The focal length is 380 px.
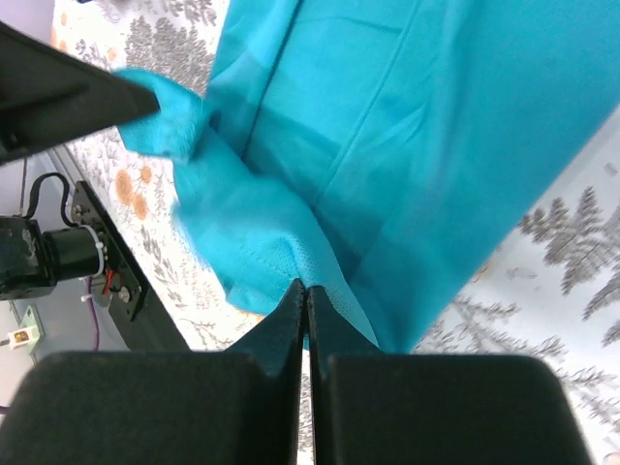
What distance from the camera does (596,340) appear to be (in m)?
0.166

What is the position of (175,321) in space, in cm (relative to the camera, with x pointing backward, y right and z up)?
(-39.7, -14.1, -8.8)

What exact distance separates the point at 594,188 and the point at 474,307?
0.078 meters

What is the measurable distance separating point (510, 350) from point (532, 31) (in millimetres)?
148

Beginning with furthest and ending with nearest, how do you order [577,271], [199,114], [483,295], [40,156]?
1. [40,156]
2. [199,114]
3. [483,295]
4. [577,271]

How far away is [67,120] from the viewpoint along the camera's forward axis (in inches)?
7.87

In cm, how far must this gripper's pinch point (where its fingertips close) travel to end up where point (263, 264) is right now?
4.1

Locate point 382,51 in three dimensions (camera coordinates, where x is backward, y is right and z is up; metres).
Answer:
(-0.208, 0.040, 0.102)

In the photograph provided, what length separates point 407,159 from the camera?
20.7 centimetres

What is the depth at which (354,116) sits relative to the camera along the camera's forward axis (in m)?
0.225

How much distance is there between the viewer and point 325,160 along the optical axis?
0.794 ft

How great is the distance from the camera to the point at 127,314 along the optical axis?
46.2 centimetres

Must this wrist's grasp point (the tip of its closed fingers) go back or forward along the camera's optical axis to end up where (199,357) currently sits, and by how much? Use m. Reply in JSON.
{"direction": "back", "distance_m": 0.115}

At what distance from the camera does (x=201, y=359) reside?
34 mm

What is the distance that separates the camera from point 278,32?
245 millimetres

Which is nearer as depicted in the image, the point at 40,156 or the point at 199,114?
the point at 199,114

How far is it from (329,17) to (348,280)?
15.8cm

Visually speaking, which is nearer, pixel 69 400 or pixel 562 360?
pixel 69 400

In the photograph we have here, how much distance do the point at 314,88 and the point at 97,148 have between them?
13.48 inches

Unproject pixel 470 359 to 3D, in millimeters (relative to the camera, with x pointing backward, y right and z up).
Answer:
(-34, 14, -11)

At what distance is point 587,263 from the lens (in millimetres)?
164

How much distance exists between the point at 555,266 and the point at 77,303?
0.633 m

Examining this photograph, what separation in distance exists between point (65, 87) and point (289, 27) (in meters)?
0.136

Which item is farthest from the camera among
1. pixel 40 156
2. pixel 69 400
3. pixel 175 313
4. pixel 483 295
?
pixel 40 156

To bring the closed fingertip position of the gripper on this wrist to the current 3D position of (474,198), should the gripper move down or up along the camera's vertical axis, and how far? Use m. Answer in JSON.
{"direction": "up", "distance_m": 0.038}

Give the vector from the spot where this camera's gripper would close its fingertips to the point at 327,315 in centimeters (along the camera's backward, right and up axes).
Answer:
(4.6, 0.6, -0.2)

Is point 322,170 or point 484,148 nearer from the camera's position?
point 484,148
